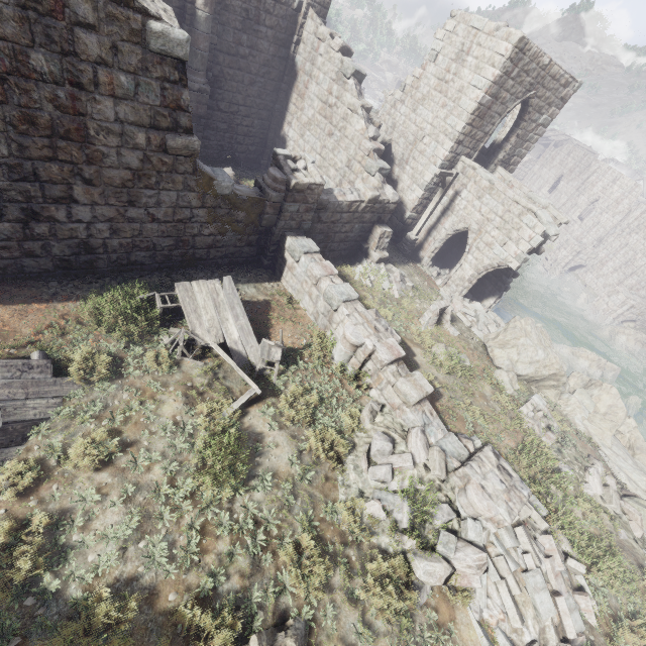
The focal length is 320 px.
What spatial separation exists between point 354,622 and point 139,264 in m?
9.74

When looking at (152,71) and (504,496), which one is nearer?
(152,71)

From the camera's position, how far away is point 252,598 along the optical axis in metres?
5.07

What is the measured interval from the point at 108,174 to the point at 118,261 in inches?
99.3

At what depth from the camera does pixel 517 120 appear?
16.3 metres

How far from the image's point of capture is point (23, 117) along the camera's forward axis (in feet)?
19.2

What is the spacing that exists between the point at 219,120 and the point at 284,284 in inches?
431

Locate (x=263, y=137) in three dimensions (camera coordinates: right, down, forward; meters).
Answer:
(-3.37, -10.57, 18.44)

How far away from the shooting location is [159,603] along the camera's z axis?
4699 mm

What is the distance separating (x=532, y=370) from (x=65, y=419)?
1435cm

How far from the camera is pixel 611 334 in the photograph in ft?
92.4

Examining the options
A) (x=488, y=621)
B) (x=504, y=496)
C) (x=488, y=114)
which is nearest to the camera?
(x=488, y=621)

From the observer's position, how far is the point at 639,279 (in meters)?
31.2

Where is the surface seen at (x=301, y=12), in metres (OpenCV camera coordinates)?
(-1.00, -14.24, 14.82)

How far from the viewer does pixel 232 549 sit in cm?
542

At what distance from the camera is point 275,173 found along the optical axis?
9812 millimetres

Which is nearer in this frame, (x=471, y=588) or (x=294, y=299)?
(x=471, y=588)

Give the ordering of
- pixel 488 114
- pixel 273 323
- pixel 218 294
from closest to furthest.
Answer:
pixel 218 294
pixel 273 323
pixel 488 114

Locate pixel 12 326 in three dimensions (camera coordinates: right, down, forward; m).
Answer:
(-6.68, 0.08, 6.95)

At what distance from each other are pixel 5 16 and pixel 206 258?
629 cm

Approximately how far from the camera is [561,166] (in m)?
44.6

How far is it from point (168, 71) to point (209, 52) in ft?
33.5

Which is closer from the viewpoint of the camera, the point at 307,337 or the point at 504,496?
the point at 504,496
